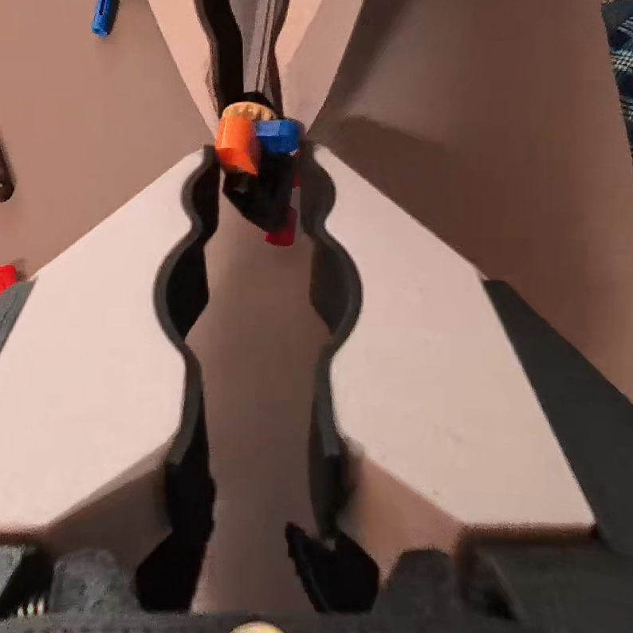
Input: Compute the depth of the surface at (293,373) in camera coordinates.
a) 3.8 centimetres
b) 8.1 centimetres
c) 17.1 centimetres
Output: c
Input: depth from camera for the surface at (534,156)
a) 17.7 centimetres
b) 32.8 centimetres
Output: a
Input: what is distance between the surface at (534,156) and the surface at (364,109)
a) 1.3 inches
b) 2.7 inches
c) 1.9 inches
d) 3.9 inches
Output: c
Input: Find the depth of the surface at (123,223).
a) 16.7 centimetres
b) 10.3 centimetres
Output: b
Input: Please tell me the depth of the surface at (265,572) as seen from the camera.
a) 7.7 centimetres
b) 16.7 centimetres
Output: b
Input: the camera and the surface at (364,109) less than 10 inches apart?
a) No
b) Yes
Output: b
